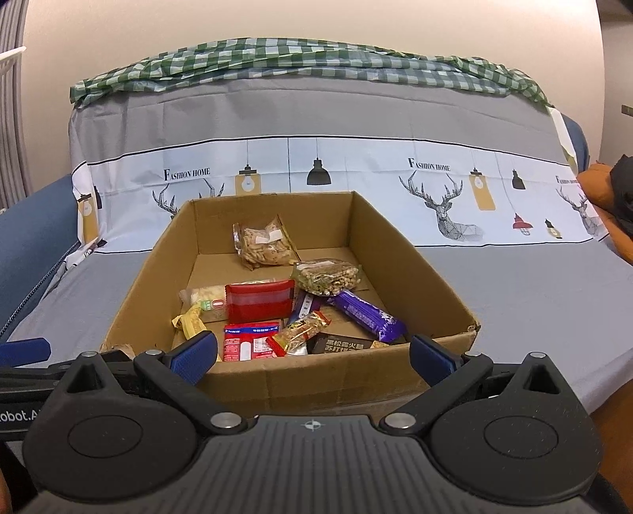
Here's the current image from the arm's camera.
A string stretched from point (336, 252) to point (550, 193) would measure 0.801 metres.
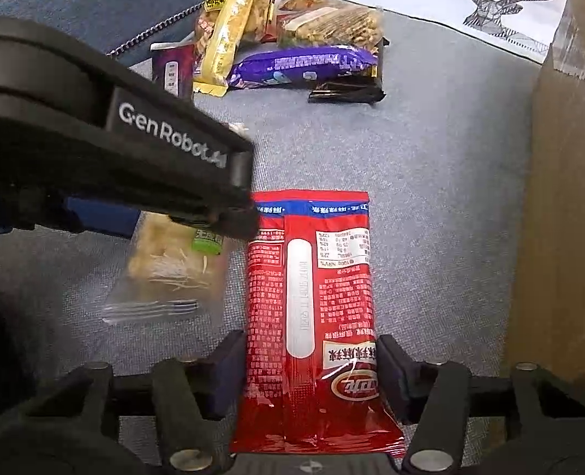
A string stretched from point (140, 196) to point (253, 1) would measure 0.267 metres.
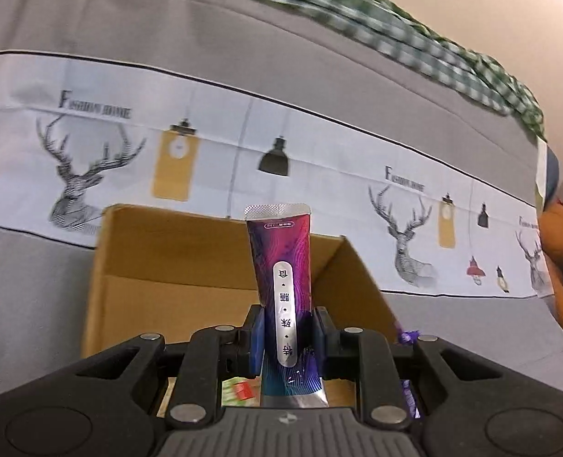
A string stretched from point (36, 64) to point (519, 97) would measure 1.173 metres.
